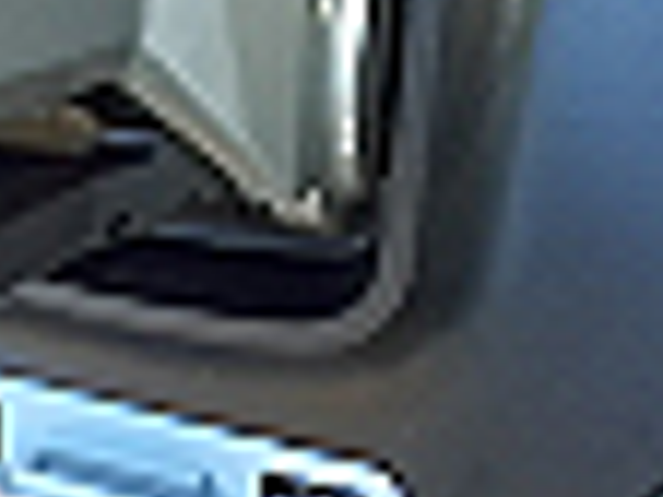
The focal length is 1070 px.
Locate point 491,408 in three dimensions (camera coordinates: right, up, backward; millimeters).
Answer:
(53, -55, -390)

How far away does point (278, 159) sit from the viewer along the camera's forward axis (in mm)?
296

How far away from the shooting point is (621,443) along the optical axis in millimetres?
387

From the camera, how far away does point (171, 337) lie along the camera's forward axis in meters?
0.41

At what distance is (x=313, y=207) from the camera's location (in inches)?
13.01

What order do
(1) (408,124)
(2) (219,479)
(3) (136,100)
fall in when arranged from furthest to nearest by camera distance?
(2) (219,479) > (1) (408,124) > (3) (136,100)

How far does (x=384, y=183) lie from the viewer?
0.36 meters

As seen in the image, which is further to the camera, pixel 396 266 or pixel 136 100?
pixel 396 266

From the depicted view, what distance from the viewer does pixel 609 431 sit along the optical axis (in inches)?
15.23

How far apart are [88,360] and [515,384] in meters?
0.16

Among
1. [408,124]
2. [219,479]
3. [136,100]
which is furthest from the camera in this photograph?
[219,479]

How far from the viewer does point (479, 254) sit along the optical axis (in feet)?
1.23

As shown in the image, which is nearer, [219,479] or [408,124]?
[408,124]

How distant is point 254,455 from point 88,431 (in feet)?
0.24

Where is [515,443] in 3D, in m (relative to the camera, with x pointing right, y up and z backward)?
(0.062, -0.067, -0.393)

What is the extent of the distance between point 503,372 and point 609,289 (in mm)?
45

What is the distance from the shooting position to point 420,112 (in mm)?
349

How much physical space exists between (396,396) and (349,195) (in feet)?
0.31

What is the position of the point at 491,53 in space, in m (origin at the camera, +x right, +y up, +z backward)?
(0.051, 0.065, -0.361)

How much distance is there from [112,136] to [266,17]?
0.05 m

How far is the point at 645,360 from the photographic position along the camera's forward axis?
37.9cm

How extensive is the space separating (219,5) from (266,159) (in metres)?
0.05
